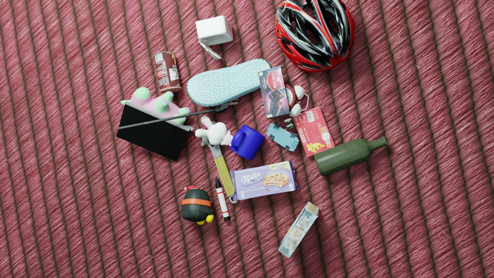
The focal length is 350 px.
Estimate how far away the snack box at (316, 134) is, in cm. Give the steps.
Edges: (305, 111), (320, 151)
Real size: about 13.3 cm
Apparent size = sqrt((320 - 305)^2 + (151 - 111)^2) = 43 px
Depth = focal length * real size / apparent size = 350 * 13.3 / 43 = 108.3 cm
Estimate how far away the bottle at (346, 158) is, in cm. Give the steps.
Edges: (316, 165), (386, 140)
Real size: about 21.7 cm
Apparent size = sqrt((386 - 316)^2 + (165 - 140)^2) = 74 px
Depth = focal length * real size / apparent size = 350 * 21.7 / 74 = 102.6 cm
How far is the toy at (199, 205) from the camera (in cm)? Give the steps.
Edges: (197, 188), (197, 224)
Real size: about 11.4 cm
Apparent size = 224 - 188 = 36 px
Depth = focal length * real size / apparent size = 350 * 11.4 / 36 = 110.8 cm
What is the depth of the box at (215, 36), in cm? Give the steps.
Edges: (218, 15), (218, 59)
Real size: about 13.6 cm
Apparent size = 59 - 15 = 44 px
Depth = focal length * real size / apparent size = 350 * 13.6 / 44 = 108.2 cm
